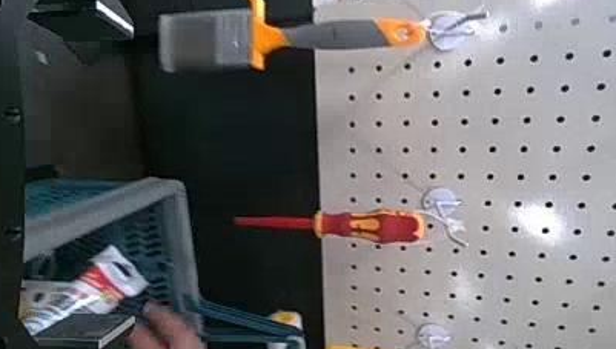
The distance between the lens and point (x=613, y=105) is 12.3 inches.
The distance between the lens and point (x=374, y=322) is 16.6 inches.
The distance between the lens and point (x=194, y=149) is 17.4 inches.
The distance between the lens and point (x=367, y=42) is 10.7 inches.
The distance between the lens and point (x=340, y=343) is 17.4 inches.
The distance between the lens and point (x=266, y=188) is 16.9 inches.
